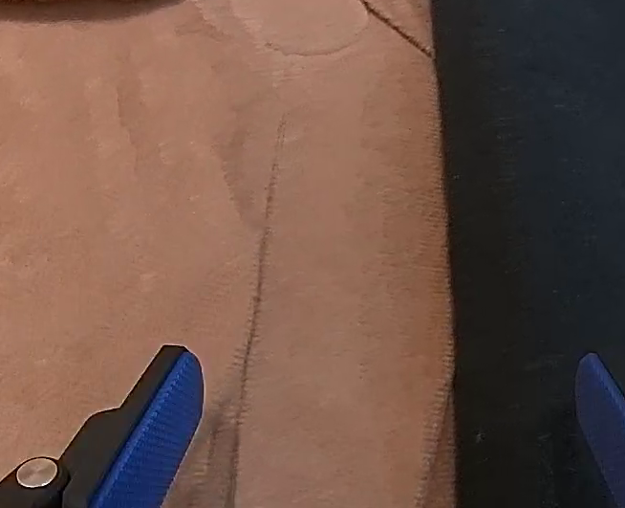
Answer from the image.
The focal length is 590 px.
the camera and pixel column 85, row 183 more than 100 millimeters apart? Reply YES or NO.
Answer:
YES
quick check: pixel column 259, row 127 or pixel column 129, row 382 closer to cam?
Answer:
pixel column 129, row 382
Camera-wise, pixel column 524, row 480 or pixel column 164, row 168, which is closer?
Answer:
pixel column 524, row 480
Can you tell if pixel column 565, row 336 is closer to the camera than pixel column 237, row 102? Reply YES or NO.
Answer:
YES
